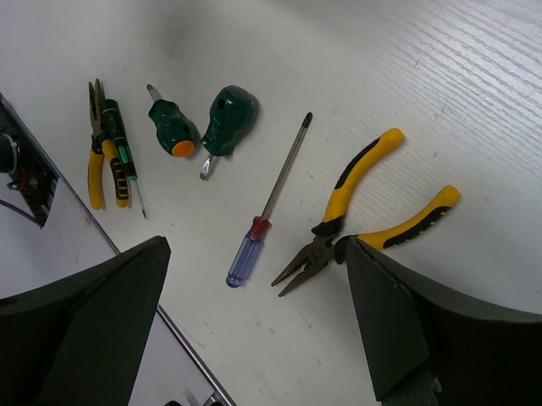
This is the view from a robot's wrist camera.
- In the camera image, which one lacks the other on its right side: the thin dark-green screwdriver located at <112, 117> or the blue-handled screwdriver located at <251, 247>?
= the blue-handled screwdriver
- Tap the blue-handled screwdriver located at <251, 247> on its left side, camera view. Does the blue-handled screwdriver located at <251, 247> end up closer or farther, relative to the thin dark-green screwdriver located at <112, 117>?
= farther
